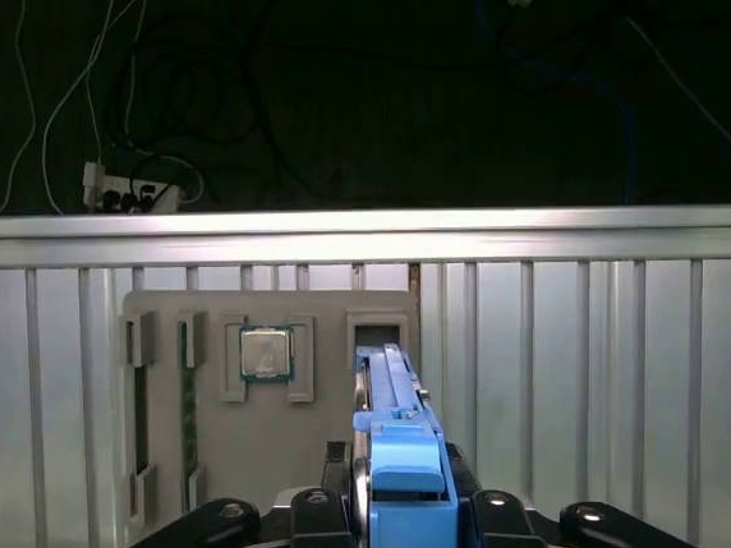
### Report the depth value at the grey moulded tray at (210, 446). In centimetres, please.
Maybe 35.6 centimeters.

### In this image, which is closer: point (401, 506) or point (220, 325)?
Point (401, 506) is nearer.

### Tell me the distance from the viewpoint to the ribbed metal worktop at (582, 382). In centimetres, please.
I'd say 36.6 centimeters.

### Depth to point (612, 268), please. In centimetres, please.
I'd say 36.3 centimeters.

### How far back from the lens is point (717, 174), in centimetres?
Estimated at 121.5 centimeters.

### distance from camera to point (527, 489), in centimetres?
Around 36.8 centimeters.

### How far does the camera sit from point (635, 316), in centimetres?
About 36.4 centimeters from the camera.

